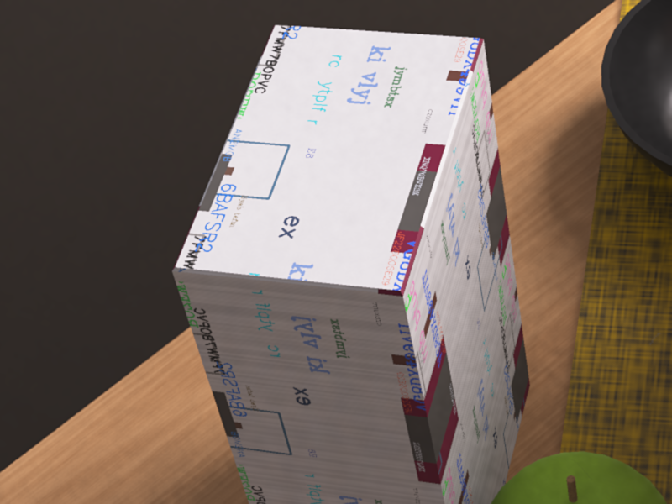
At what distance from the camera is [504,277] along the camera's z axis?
0.61m

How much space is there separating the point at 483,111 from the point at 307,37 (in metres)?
0.06

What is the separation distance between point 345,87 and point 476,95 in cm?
3.7

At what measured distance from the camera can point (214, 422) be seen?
2.228ft

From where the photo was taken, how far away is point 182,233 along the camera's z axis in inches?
41.17

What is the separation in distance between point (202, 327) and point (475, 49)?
0.11m

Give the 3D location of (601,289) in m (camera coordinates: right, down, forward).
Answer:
(0.093, 0.013, 0.690)

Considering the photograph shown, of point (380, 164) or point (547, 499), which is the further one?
point (547, 499)

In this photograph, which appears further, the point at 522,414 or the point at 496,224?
the point at 522,414

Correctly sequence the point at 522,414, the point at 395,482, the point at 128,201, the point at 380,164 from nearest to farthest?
the point at 380,164, the point at 395,482, the point at 522,414, the point at 128,201

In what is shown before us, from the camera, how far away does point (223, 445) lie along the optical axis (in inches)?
26.45

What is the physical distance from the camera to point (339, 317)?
50.6cm

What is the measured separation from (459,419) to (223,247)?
0.325ft

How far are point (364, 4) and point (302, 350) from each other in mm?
555

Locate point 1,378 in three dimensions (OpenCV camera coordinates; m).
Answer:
(-0.172, 0.065, 1.006)

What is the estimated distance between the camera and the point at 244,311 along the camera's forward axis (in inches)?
20.26

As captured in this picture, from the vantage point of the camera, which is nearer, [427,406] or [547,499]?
[427,406]

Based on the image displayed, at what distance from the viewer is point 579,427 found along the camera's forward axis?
65.2 centimetres

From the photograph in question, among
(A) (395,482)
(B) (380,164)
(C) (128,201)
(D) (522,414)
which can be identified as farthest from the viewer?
(C) (128,201)

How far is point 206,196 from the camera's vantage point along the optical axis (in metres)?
0.53

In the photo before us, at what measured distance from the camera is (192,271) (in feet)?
1.67

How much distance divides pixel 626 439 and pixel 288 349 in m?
0.17

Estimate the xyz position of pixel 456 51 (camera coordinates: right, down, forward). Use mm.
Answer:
(34, -56, 548)
